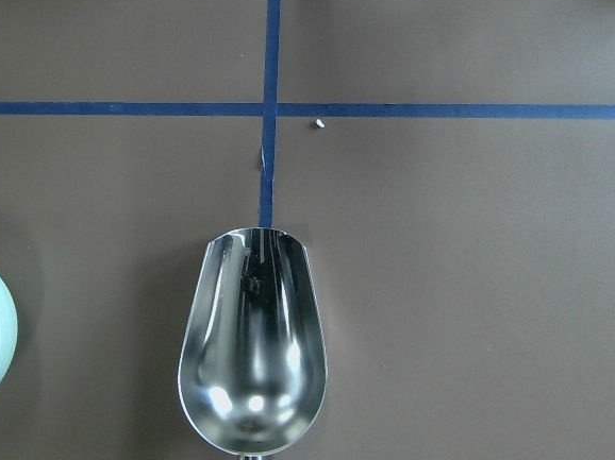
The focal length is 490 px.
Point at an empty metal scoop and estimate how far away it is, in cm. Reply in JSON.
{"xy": [253, 355], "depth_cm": 33.4}
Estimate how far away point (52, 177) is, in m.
0.384
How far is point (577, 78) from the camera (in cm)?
35.1
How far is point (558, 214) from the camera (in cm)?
34.7
